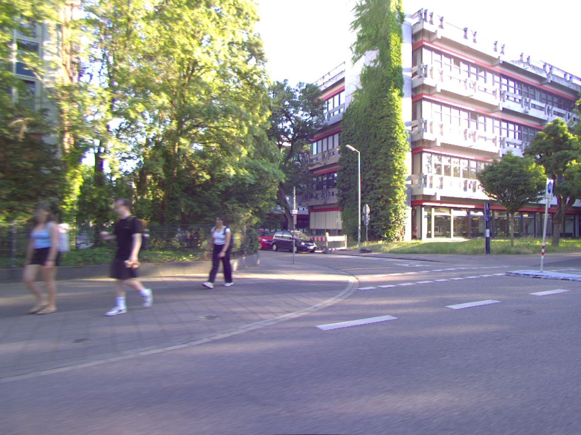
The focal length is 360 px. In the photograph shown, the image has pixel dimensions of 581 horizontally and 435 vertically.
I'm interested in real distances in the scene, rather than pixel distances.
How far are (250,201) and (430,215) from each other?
838 inches

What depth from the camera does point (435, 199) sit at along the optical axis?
29.1 metres

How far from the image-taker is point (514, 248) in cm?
1948

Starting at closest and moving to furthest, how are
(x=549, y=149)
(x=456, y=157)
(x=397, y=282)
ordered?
(x=397, y=282)
(x=549, y=149)
(x=456, y=157)

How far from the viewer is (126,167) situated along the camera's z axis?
1417cm

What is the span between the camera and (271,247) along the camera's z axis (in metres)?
25.3

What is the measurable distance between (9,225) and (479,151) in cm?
3381

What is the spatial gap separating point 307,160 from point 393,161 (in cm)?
1802

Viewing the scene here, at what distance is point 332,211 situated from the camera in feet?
130

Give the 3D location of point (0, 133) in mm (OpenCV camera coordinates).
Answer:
(-7015, -1954, 9179)

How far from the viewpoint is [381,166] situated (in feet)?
87.1

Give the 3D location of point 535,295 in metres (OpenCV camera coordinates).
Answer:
(5.49, 1.68, 7.66)

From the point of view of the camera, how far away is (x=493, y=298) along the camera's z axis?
744 centimetres

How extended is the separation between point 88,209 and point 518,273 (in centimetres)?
1336

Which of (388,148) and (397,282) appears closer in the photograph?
(397,282)

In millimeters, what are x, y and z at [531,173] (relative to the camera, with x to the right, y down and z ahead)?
(13408, -2350, 19083)

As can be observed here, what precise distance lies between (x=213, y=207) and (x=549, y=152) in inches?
965

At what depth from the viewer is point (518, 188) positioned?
1949 cm

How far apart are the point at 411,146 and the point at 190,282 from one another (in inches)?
952

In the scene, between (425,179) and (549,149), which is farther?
(425,179)

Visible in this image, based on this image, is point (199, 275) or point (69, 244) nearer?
point (69, 244)

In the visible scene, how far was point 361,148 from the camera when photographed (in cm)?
2965

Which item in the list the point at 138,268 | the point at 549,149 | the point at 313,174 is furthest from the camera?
the point at 313,174
